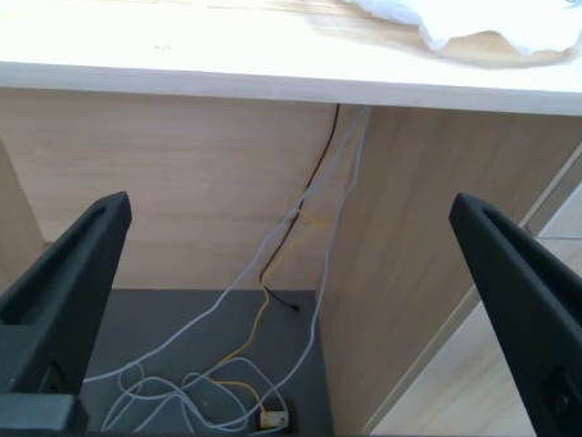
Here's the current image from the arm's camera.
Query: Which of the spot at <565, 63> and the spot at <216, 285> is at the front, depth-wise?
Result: the spot at <565, 63>
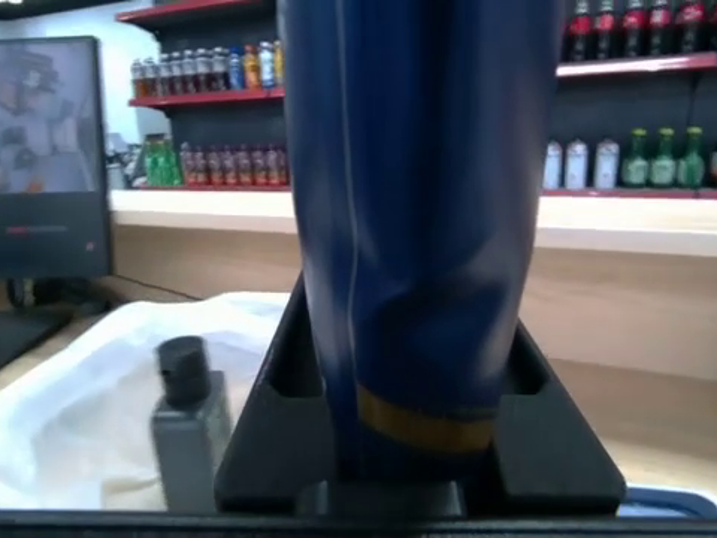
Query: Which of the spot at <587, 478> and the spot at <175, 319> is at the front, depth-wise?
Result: the spot at <587, 478>
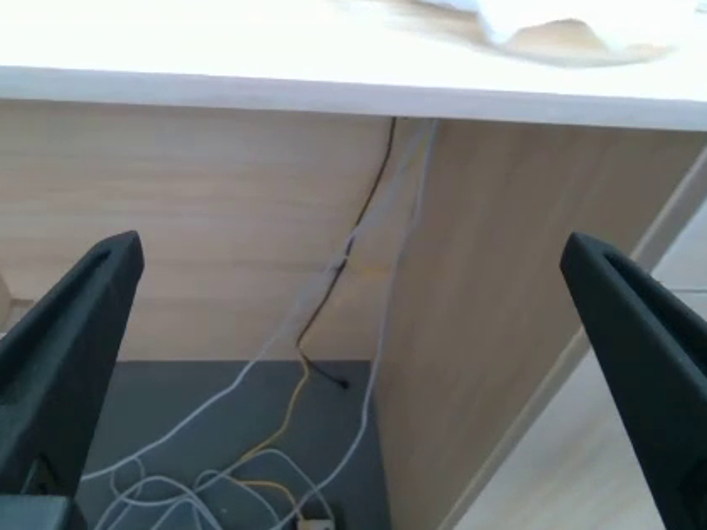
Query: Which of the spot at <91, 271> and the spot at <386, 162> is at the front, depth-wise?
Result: the spot at <91, 271>
